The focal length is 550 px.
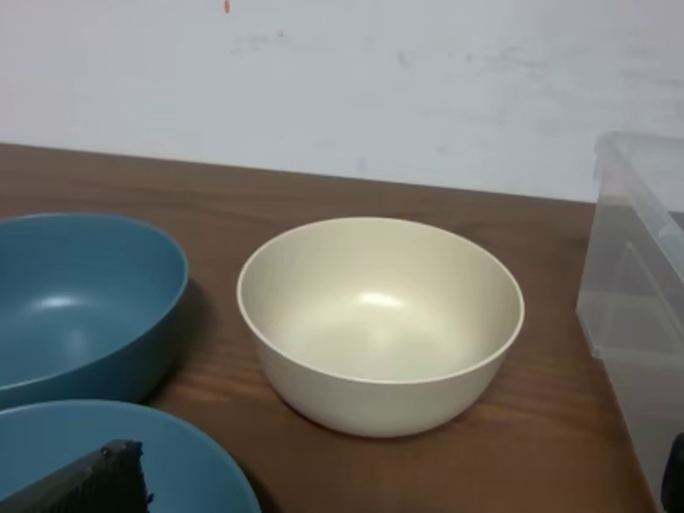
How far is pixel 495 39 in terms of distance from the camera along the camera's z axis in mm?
521

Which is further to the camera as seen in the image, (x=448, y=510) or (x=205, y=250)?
(x=205, y=250)

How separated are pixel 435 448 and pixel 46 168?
514 mm

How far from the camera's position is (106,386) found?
0.877 ft

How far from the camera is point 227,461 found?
0.201 meters

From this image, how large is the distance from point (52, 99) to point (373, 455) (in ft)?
1.790

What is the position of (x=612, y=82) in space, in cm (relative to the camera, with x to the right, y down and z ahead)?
(27.0, -17.4, 52.3)

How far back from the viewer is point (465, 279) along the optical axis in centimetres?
35.4

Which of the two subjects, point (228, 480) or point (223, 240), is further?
point (223, 240)

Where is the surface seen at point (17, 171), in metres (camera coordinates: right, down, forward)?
(-0.330, -0.086, 0.591)

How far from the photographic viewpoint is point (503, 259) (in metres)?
0.479

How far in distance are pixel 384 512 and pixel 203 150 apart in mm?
475

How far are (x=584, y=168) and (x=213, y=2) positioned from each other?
41.5cm

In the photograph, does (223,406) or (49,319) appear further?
(49,319)

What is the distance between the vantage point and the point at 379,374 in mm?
340

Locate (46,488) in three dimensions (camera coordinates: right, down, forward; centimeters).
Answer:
(-4.1, 3.2, 7.8)

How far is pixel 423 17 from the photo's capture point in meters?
0.522

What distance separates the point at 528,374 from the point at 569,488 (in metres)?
0.087

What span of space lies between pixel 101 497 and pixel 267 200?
0.482 m

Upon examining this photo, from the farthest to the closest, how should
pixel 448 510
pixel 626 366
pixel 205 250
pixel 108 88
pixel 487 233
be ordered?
pixel 108 88
pixel 487 233
pixel 205 250
pixel 626 366
pixel 448 510

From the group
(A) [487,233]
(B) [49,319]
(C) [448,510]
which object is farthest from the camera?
(A) [487,233]

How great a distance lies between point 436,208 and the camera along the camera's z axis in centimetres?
56.0

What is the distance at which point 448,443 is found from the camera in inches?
11.70
